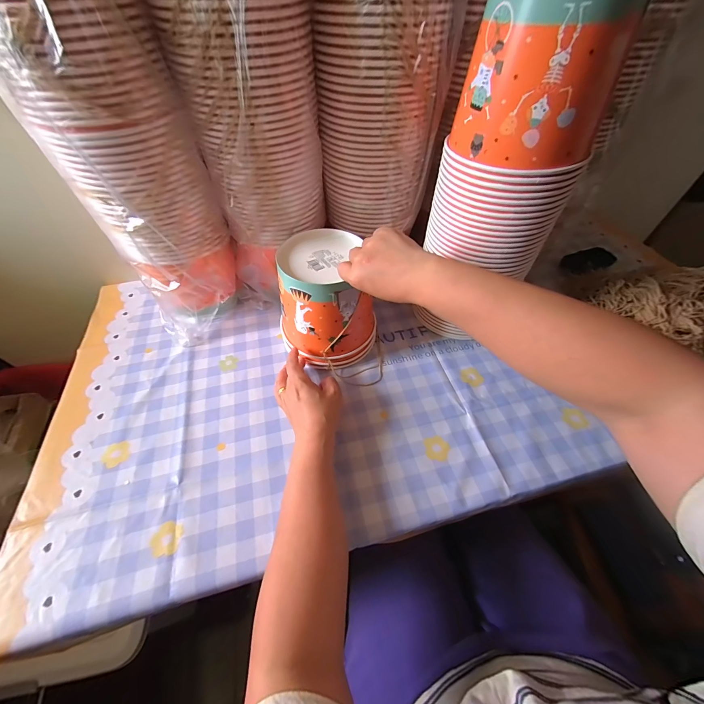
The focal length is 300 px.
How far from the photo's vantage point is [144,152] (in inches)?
13.82

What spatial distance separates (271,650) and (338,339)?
336 millimetres

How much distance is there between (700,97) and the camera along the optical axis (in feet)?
2.714

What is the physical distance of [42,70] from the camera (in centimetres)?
27.1

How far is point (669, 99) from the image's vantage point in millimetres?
914

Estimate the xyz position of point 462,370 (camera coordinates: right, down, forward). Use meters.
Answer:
(0.183, 0.031, 0.495)

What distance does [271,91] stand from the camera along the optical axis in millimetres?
324

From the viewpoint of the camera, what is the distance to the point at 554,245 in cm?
61.4

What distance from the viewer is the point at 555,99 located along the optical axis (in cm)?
27.4

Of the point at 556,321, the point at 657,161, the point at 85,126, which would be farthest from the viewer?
the point at 657,161

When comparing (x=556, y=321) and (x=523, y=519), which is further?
(x=523, y=519)

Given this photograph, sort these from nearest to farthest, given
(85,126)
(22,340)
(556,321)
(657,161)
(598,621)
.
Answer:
(556,321) → (85,126) → (598,621) → (22,340) → (657,161)

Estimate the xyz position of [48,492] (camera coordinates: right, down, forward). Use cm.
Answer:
(-39.0, 18.0, 38.4)

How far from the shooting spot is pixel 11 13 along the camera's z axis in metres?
0.247

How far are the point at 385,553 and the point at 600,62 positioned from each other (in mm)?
617

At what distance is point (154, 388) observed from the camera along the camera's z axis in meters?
0.477

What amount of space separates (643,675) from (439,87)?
73.6cm

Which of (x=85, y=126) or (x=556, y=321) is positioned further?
(x=85, y=126)

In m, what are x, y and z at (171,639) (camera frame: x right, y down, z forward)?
(-0.559, 0.893, 0.927)

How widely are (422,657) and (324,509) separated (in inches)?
9.39

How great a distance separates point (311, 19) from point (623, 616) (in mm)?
1039

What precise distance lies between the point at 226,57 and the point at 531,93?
0.297 m

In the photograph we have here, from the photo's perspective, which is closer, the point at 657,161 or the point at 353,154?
the point at 353,154
